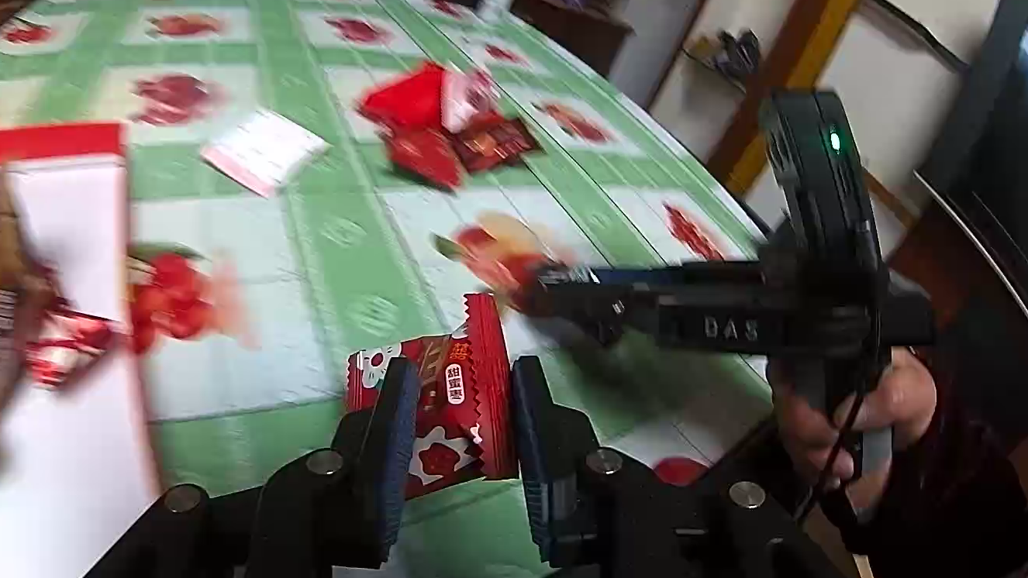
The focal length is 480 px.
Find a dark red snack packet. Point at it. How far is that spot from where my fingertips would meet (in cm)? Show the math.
Where the fingertips would meet: at (460, 371), depth ≈ 13.1 cm
Dark red snack packet: at (422, 153), depth ≈ 30.8 cm
Ahead = object depth - fingertip depth = 30.8 - 13.1 = 17.7 cm
Right of the fingertips ≈ -2.5 cm
Down from the fingertips ≈ -9.6 cm
Distance = √(ahead² + right² + down²) = √(17.7² + (-2.5)² + (-9.6)²) = 20.3 cm
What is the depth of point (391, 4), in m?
0.680
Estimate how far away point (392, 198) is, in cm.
29.9
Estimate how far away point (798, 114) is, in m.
0.142
